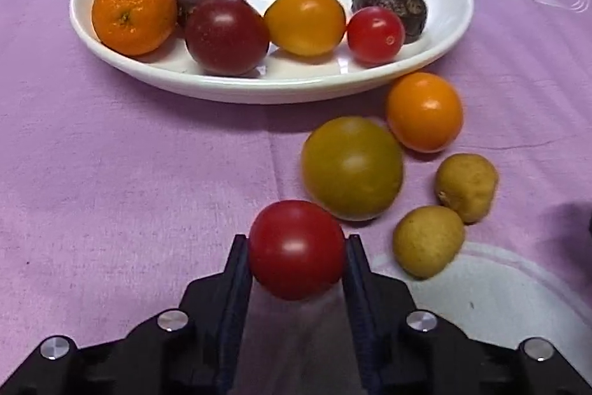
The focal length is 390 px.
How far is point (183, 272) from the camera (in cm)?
13.7
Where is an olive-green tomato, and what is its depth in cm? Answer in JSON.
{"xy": [351, 169], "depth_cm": 13.3}
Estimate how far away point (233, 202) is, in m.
0.16
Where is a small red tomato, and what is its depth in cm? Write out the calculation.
Position in the image: (297, 250)
Opposite edges: (297, 200), (297, 301)
Size in the image = 301 - 200 = 101 px
Physical size ≈ 2.9 cm
Distance = focal length * physical size / size in the image = 390 * 2.9 / 101 = 11.2 cm
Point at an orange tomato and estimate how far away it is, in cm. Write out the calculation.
Position in the image: (424, 113)
Opposite edges: (425, 72), (425, 154)
Size in the image = 154 - 72 = 82 px
Physical size ≈ 3.5 cm
Distance = focal length * physical size / size in the image = 390 * 3.5 / 82 = 16.6 cm
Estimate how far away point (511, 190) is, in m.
0.16
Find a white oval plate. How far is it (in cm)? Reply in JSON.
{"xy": [276, 97], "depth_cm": 15.8}
